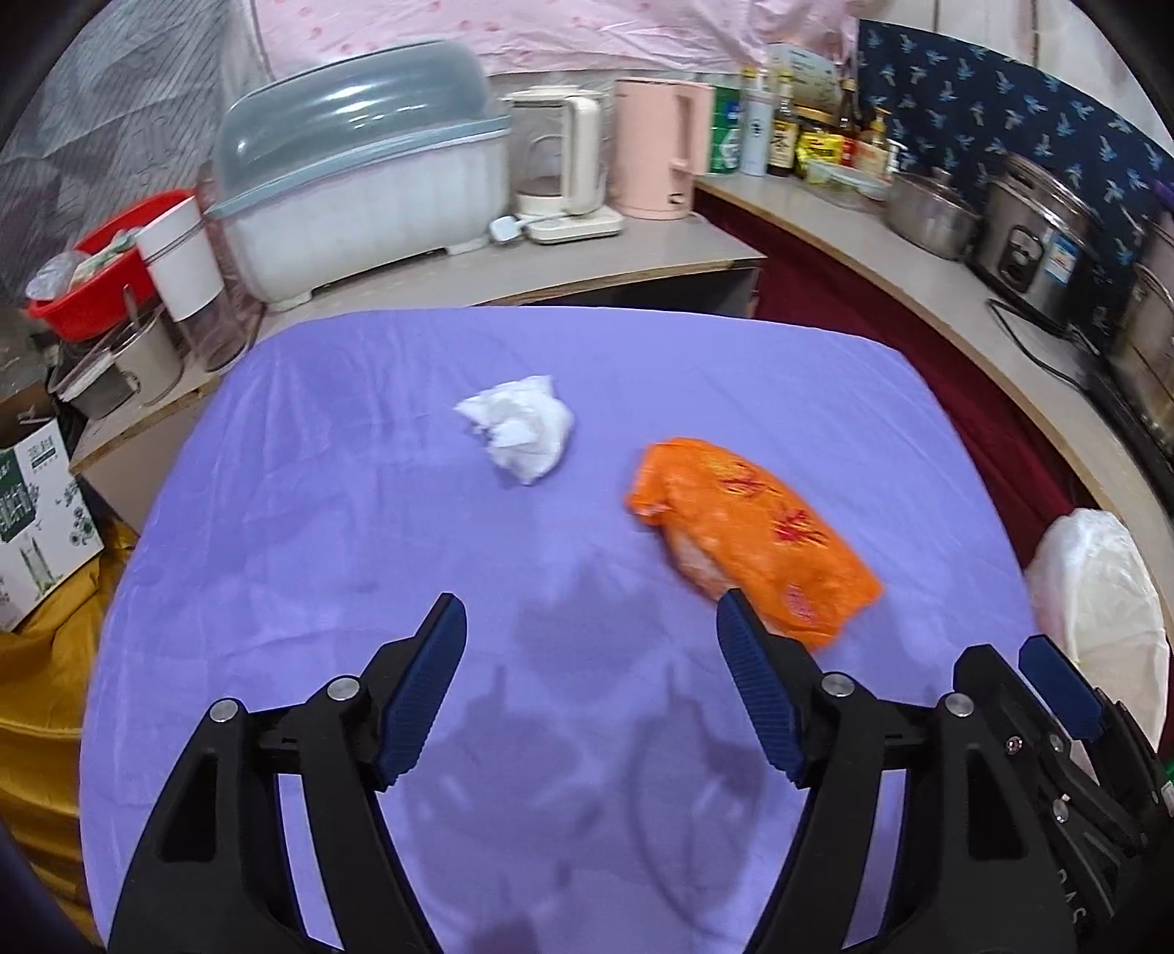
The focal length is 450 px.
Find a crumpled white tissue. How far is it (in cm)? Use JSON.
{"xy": [518, 428], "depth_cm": 22.8}
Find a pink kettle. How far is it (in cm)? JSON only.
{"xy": [657, 147], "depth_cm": 53.8}
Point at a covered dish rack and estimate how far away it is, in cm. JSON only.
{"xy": [360, 177], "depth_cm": 37.3}
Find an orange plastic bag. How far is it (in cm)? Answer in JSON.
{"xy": [749, 533], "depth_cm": 20.2}
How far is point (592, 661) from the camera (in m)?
0.193
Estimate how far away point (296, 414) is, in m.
0.289
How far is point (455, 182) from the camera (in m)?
0.438
